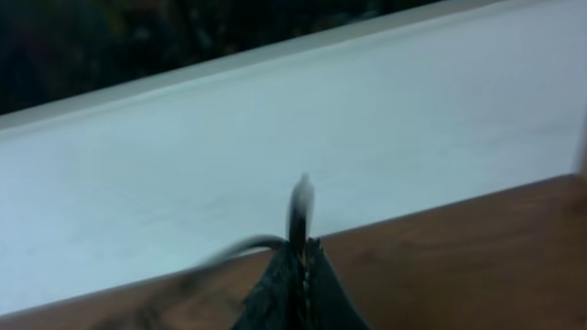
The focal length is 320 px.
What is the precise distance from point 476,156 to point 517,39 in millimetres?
207

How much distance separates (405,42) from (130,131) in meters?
0.45

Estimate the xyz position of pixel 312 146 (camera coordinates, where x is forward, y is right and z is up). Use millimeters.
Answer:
(542, 33, 32)

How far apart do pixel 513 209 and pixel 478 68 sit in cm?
27.9

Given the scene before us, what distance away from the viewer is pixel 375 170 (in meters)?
0.58

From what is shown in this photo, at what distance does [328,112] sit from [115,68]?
0.38 meters

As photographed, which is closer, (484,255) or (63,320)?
(484,255)

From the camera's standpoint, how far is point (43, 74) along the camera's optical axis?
1.763ft

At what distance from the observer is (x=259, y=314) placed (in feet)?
0.21

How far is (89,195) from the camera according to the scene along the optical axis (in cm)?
53.8

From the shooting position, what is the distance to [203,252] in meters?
0.62

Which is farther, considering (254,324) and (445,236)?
(445,236)

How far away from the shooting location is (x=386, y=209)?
0.62 metres

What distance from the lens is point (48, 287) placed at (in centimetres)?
62.1

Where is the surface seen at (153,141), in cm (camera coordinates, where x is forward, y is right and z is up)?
(50.7, -22.6, 3.8)

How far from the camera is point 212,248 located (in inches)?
24.43

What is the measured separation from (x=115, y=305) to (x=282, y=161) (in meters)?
0.44

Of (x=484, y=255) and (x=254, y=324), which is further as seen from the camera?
(x=484, y=255)

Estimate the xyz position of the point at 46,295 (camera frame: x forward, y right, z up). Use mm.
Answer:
(631, -501, -265)

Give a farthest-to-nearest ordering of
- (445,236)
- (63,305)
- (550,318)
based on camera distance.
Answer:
(63,305) > (445,236) > (550,318)

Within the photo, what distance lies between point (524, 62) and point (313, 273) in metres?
0.60

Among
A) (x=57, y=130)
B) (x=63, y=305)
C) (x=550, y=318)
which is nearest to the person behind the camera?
(x=550, y=318)

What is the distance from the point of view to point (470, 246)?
547mm
